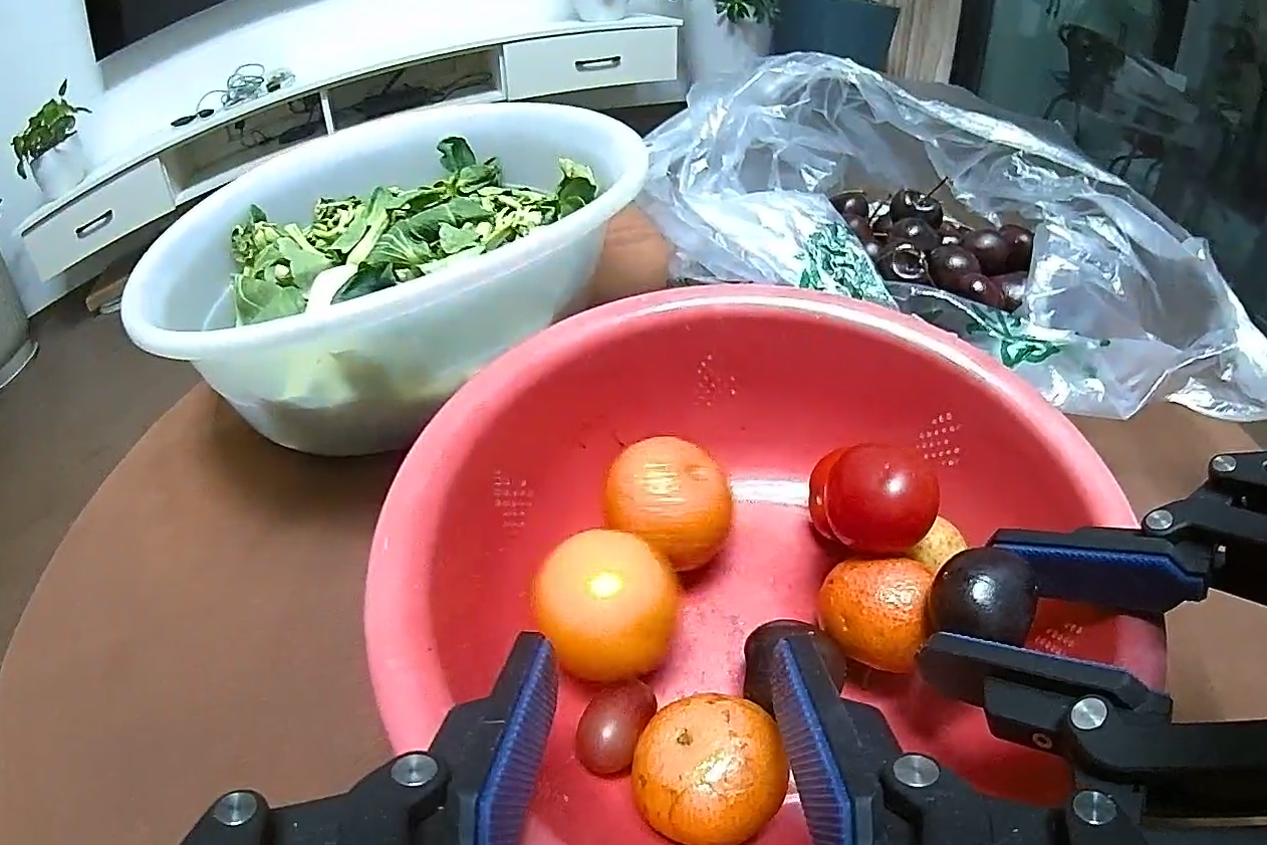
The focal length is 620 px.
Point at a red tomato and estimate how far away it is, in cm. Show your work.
Location: (879, 496)
Endpoints: (881, 445), (881, 555)
Apparent size = 555 - 445 = 110 px
Physical size ~ 2.9 cm
Depth = focal length * physical size / apparent size = 620 * 2.9 / 110 = 16.3 cm
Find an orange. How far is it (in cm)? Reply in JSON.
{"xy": [707, 764], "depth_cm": 12.5}
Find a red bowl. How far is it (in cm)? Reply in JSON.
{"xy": [773, 378], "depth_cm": 20.1}
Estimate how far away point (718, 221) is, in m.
0.22
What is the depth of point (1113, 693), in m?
0.09
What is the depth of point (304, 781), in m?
0.14
